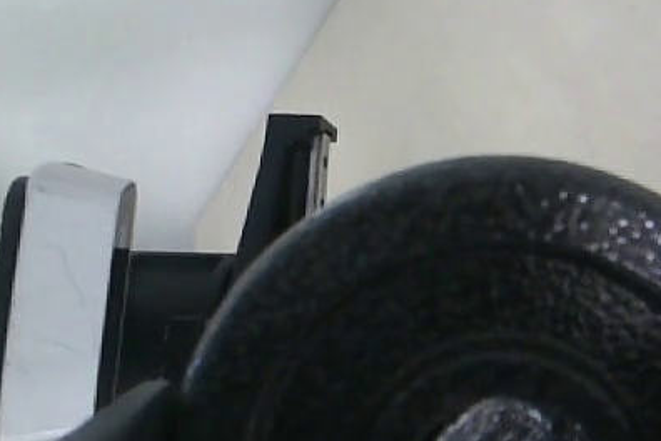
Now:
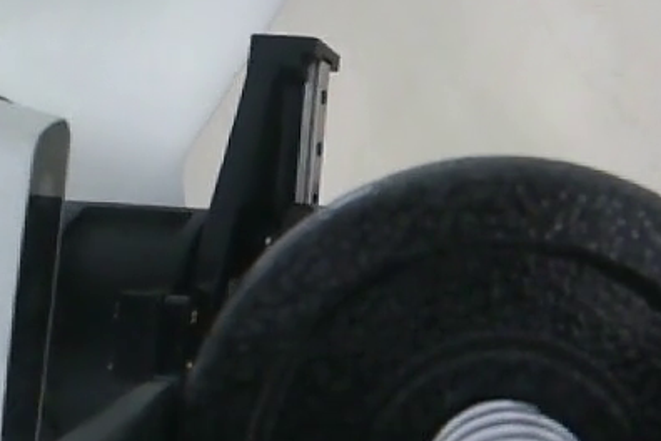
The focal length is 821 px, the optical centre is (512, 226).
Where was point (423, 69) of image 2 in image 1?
[412, 136]
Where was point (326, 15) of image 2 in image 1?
[326, 93]
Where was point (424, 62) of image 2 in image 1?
[413, 130]
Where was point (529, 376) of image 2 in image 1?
moved
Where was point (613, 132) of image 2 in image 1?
hidden
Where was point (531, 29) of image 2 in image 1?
[507, 98]
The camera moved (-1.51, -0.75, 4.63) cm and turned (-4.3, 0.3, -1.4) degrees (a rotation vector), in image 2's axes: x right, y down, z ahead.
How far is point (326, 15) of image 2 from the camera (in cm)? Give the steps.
Same point in image 1: (326, 93)
Lens distortion: small
Without the rotation = (326, 93) rotated by (4.3, -0.3, 1.4) degrees = (323, 24)
Parallax in y = 24 - 15 = 9 px, too small to triangulate
Depth: about 74.4 cm
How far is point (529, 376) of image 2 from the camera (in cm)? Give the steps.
Same point in image 1: it moved, so can't triangulate
Depth: about 10.2 cm
